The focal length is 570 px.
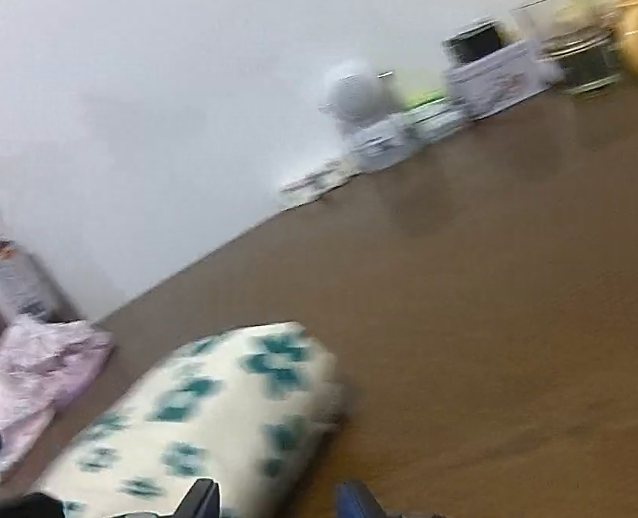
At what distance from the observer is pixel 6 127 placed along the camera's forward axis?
72.0cm

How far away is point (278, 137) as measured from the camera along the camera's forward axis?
28.73 inches

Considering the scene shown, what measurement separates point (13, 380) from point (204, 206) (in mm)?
341

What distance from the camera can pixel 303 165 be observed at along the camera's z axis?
0.740 m

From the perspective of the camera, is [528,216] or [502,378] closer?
[502,378]

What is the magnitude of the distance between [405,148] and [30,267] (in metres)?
0.525

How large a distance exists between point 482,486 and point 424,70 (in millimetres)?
604

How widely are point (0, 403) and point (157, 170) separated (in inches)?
14.54

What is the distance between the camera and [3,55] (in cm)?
68.4

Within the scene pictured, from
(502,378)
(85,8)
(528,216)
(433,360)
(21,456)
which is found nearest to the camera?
(502,378)

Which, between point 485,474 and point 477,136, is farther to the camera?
point 477,136

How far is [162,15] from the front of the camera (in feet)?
2.209

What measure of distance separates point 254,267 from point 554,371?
39.0 centimetres

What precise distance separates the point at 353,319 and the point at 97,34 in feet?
1.832

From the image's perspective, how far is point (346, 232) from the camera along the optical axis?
1.668 feet

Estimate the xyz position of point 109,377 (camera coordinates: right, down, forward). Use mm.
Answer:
(-208, 114, 539)

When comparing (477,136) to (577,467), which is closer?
(577,467)

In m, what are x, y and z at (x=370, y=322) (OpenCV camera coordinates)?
(0.030, 0.037, 0.340)

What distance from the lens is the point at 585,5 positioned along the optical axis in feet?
1.651

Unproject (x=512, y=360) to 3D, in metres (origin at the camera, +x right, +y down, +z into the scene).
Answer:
(0.085, 0.042, 0.239)

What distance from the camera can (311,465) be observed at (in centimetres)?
25.0

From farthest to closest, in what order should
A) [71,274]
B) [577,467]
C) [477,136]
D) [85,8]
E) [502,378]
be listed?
[71,274] → [85,8] → [477,136] → [502,378] → [577,467]

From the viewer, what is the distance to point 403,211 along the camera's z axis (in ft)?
1.555
